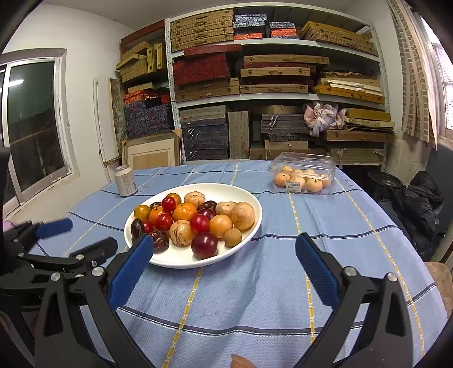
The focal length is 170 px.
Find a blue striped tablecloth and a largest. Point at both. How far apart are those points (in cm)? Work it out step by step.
Blue striped tablecloth: pixel (255, 288), depth ≈ 19.2 cm
Largest: pixel (243, 215), depth ≈ 27.4 cm
Offset across the image ≈ 8.4 cm
Depth offset = 27.4 − 19.2 = 8.2 cm
Total distance = √(offset across the image² + depth offset²) = √(8.4² + 8.2²) = 11.7 cm
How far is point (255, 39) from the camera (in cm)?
95.6
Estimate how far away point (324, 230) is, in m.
0.267
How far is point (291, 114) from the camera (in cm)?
119.1
